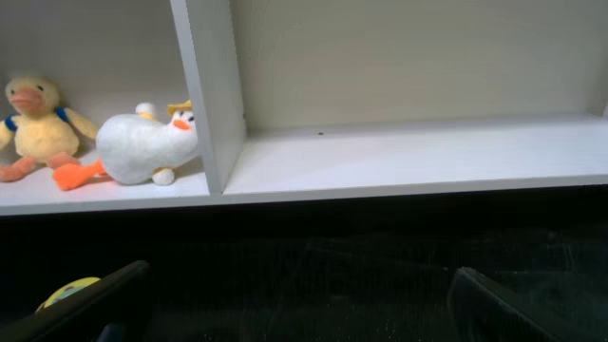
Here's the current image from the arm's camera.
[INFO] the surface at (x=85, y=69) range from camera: 0.403 meters
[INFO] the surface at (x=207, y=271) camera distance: 0.346 meters
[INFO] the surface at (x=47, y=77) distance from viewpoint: 0.405 meters
